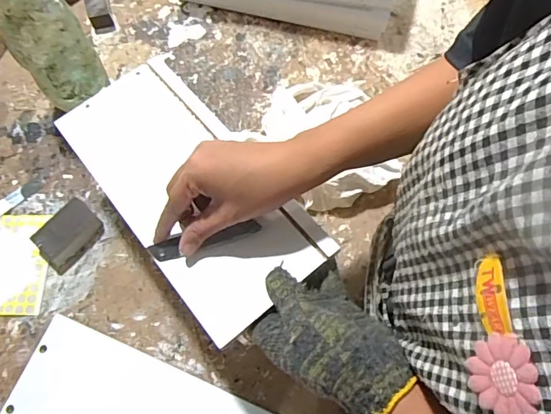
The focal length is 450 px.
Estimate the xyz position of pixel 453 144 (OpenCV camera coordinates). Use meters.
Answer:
(0.102, -0.036, 0.261)

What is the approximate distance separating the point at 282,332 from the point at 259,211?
0.096 metres

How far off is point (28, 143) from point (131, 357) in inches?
11.93

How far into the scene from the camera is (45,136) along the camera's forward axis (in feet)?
1.900

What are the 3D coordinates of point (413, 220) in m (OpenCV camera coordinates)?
(0.092, 0.009, 0.304)

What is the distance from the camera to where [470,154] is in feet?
0.808

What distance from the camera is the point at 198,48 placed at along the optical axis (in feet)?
2.032

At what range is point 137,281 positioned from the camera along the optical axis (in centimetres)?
51.0

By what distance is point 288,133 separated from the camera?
524 mm

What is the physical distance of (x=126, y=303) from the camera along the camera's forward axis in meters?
0.502

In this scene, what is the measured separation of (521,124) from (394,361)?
182 mm

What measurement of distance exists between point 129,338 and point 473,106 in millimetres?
408

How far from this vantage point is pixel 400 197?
348 mm

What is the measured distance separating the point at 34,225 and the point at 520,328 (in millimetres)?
515

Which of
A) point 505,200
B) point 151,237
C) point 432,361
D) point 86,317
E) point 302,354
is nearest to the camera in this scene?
point 505,200

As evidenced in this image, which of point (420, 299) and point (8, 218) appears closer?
point (420, 299)

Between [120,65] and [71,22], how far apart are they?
0.124m

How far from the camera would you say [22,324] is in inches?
19.53

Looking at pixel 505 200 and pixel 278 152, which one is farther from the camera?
pixel 278 152

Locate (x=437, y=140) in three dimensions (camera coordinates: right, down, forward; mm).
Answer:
(101, -42, 284)

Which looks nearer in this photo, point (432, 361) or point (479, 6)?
point (432, 361)

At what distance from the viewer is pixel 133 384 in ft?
1.546

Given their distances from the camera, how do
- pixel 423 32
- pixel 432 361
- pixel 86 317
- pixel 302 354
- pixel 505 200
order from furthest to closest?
pixel 423 32 → pixel 86 317 → pixel 302 354 → pixel 432 361 → pixel 505 200
